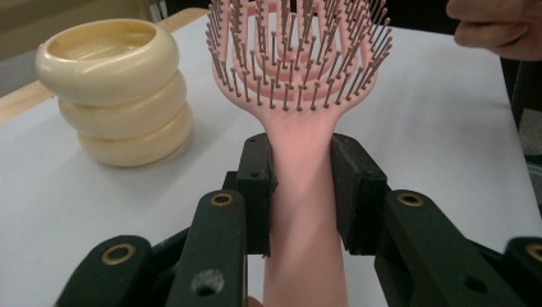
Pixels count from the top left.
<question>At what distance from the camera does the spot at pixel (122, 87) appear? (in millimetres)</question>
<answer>194 mm</answer>
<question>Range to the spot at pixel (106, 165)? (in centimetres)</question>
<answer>25.1 cm</answer>
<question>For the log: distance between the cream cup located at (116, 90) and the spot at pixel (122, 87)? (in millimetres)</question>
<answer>4 mm</answer>
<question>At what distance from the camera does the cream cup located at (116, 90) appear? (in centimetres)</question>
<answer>19.4 cm</answer>
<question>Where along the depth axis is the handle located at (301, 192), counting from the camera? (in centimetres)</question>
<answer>9.3 cm</answer>
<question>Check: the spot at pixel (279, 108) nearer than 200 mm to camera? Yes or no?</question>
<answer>yes</answer>
